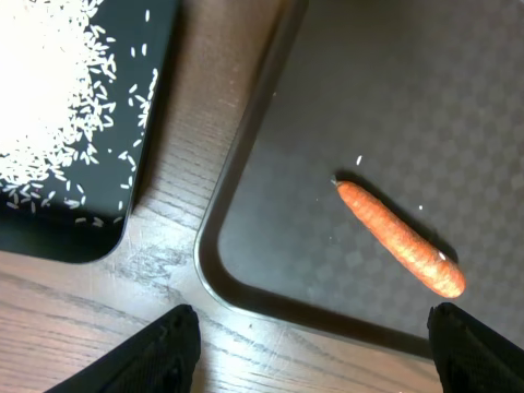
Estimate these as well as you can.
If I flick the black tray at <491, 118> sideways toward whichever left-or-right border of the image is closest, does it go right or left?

right

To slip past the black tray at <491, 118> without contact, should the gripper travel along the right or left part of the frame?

left

